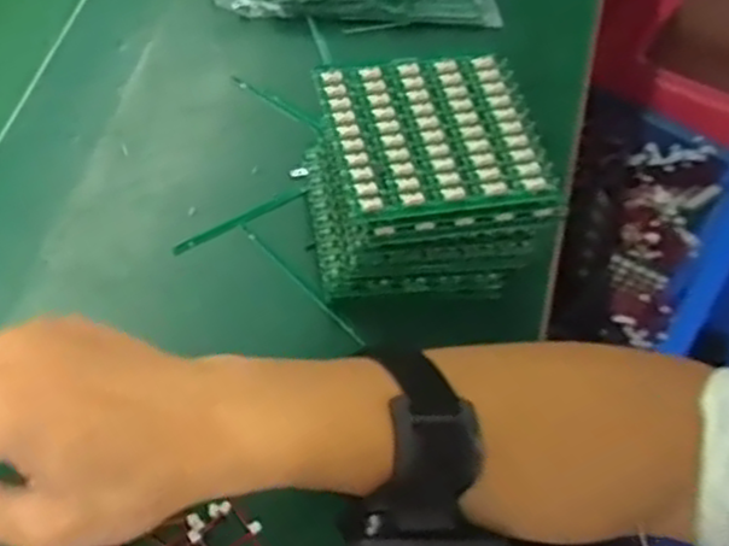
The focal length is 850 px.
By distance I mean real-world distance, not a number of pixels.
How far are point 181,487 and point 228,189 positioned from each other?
0.653ft

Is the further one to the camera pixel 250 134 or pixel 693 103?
pixel 693 103

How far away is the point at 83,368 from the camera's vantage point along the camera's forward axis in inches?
10.86

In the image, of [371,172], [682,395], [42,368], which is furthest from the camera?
[682,395]

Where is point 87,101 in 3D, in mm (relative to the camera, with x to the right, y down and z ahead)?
(-153, -95, 453)

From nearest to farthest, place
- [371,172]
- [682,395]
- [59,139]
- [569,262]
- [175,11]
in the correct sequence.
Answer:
[371,172], [682,395], [59,139], [175,11], [569,262]

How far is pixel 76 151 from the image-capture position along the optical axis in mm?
439

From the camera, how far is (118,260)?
0.409 m

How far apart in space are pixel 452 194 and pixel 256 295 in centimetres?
11.7

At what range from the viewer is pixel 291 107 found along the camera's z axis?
468 millimetres

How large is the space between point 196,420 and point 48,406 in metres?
0.050

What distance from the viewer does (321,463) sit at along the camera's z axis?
0.303 metres

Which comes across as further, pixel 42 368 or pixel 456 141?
pixel 456 141

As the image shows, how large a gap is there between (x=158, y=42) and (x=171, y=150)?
76 millimetres

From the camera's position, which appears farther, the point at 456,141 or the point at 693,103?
the point at 693,103

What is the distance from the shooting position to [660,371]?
40.3 centimetres

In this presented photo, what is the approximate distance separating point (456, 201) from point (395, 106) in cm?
5.5

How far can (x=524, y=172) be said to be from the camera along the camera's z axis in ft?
1.241

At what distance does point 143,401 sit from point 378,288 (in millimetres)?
164

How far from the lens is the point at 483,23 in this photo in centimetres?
53.2

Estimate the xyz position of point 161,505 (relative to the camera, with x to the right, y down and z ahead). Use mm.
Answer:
(-68, 77, 278)

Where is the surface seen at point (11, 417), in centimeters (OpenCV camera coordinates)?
(-11.3, 4.7, 26.1)

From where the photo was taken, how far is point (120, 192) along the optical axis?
0.430m
